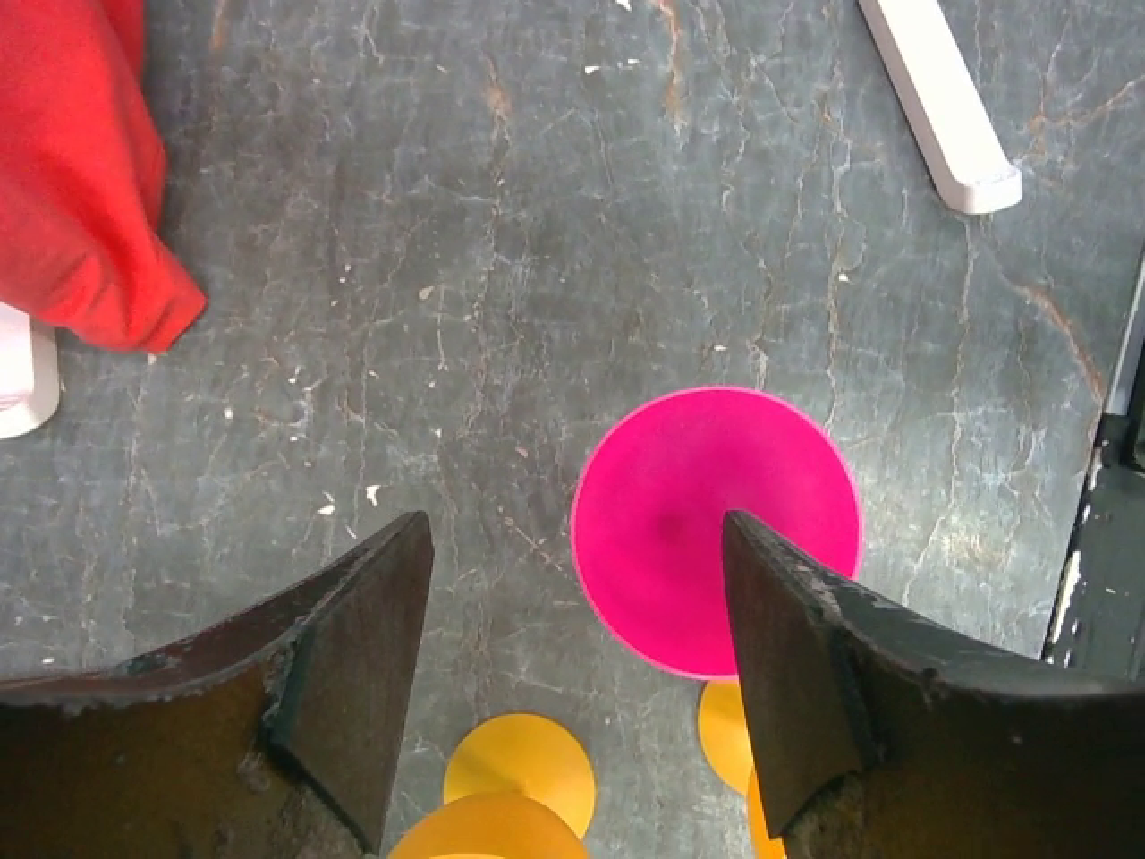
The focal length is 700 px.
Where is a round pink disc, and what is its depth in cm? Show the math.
Position in the image: (698, 455)
Edges: (599, 615), (818, 428)
Apparent span = √((818 − 599)² + (615 − 428)²) = 288 px
True span ≈ 8.3 cm
Depth = focal length × true span / apparent span = 700 × 8.3 / 288 = 20.2 cm
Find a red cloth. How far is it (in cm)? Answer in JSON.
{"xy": [90, 269], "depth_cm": 30.4}
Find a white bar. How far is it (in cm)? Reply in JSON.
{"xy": [975, 178], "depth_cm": 36.0}
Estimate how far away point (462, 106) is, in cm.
39.6
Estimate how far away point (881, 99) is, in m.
0.40
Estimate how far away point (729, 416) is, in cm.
20.6
